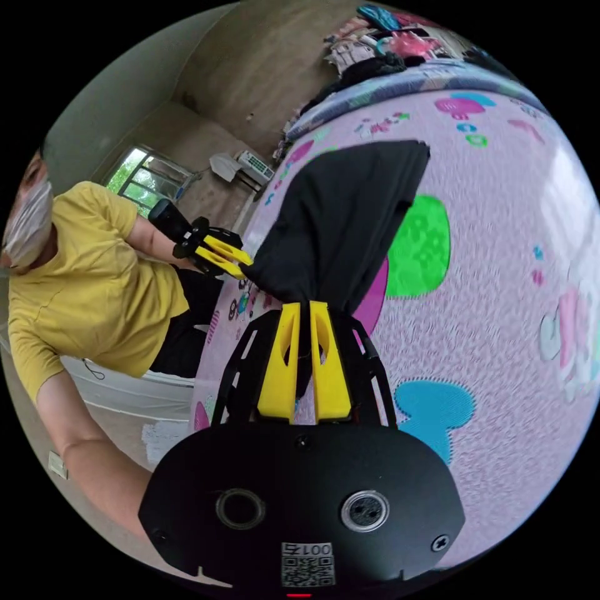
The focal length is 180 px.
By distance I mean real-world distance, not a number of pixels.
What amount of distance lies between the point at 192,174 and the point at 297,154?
109.54 inches

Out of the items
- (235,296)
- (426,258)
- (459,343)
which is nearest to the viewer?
(459,343)

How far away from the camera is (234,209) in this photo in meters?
2.578

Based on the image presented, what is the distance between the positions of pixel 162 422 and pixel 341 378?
1.043m

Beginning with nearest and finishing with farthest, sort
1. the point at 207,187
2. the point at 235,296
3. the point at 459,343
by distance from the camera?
1. the point at 459,343
2. the point at 235,296
3. the point at 207,187

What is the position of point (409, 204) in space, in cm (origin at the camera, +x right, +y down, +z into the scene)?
(13.6, -13.0, 17.9)

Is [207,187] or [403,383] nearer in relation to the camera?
[403,383]

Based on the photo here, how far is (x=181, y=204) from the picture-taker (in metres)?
2.049

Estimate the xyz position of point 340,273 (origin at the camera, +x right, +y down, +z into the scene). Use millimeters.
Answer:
(43, -37, 192)

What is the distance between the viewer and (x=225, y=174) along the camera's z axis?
6.806ft

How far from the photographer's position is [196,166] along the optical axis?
6.563 ft

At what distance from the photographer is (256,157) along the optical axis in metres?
2.494

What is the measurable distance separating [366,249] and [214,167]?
3.008m

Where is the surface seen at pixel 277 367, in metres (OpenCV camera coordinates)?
(-0.011, 0.027, 0.075)

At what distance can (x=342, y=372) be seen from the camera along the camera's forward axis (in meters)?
0.073

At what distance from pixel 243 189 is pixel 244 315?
10.325 ft

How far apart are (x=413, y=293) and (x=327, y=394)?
14.5 centimetres

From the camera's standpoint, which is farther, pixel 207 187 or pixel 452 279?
pixel 207 187

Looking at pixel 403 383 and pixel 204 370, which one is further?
pixel 204 370

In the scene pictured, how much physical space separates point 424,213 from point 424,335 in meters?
0.144

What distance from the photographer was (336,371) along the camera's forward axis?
0.240ft

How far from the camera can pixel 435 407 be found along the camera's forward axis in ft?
0.366

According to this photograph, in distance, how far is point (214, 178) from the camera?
221.6 cm
